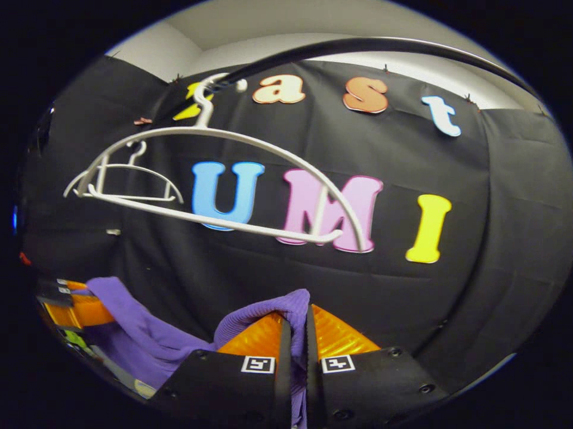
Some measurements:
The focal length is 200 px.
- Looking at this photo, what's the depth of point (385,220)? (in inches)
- 22.8 inches.
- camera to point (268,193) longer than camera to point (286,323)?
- Yep.
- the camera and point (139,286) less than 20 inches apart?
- Nope.
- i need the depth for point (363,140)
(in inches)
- 23.9 inches.
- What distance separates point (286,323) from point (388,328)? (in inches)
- 29.7 inches.
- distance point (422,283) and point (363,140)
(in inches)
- 25.6 inches.
